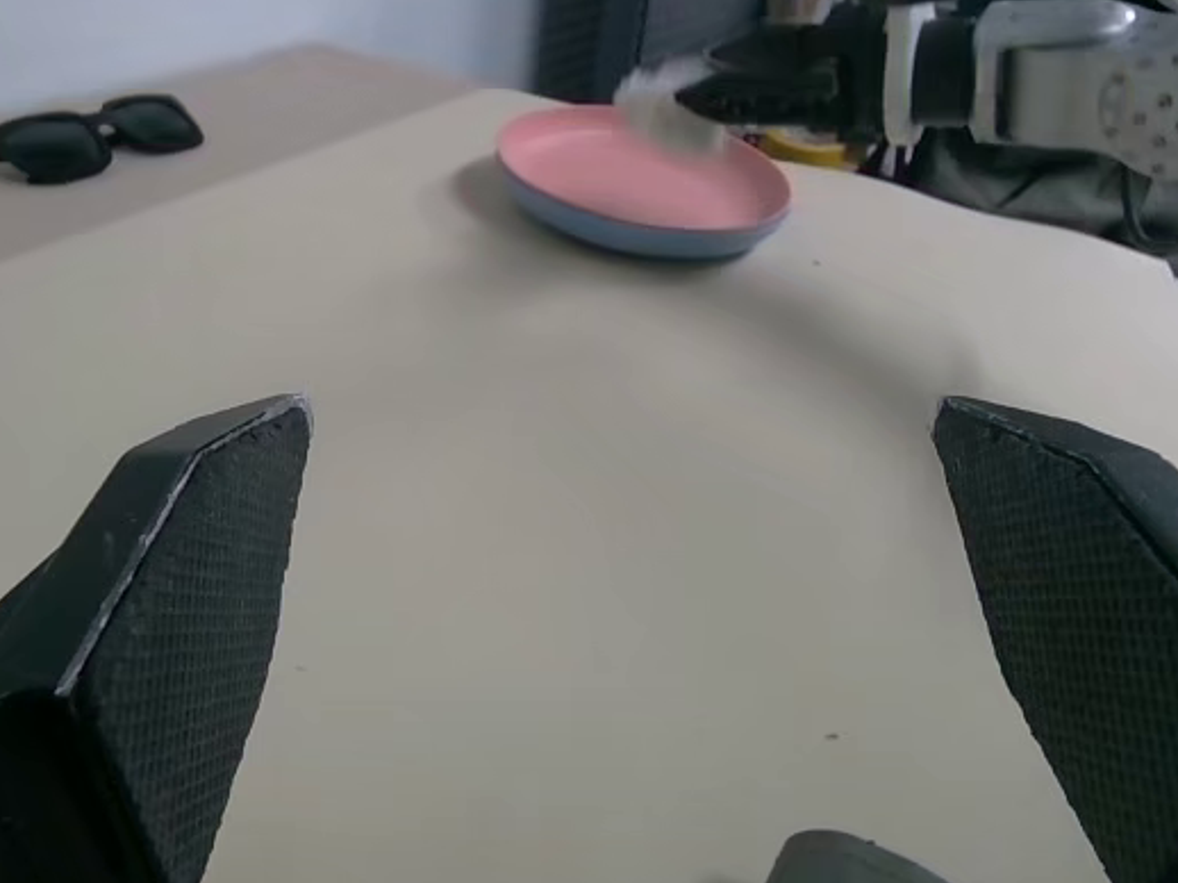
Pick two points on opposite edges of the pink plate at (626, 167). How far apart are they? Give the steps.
True span ≈ 18.8 cm
Opposite edges: (503, 136), (786, 208)
Span in pixels = √((786 - 503)² + (208 - 136)²) = 292 px
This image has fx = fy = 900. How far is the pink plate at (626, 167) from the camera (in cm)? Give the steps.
Depth = focal length · true span / span in pixels = 900 · 18.8 / 292 = 57.9 cm
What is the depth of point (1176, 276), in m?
0.604
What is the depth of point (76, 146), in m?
0.528
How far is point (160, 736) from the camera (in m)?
0.065
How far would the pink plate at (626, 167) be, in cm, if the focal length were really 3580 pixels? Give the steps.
Depth = focal length · true span / span in pixels = 3580 · 18.8 / 292 = 230.5 cm
